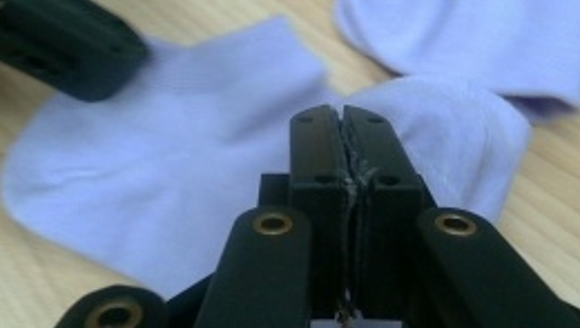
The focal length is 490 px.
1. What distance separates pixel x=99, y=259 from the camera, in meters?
Depth: 0.132 meters.
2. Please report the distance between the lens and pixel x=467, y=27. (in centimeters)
It's roughly 16.0 centimeters from the lens.
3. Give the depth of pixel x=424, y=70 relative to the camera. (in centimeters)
The depth is 15.5 centimeters.
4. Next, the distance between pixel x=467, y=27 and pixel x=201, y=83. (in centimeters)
It's about 9.0 centimeters.
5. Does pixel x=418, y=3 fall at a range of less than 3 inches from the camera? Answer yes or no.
no
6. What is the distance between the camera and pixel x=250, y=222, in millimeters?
About 73 millimeters.
